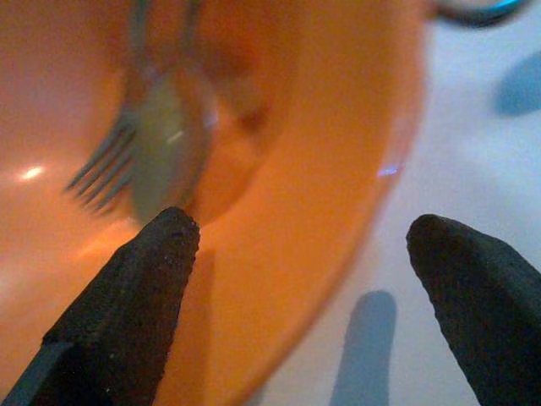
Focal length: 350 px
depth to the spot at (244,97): 14.2 centimeters.
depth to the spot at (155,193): 13.2 centimeters.
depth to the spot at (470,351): 7.5 centimeters.
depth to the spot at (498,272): 6.8 centimeters.
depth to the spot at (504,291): 6.5 centimeters.
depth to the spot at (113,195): 14.7 centimeters.
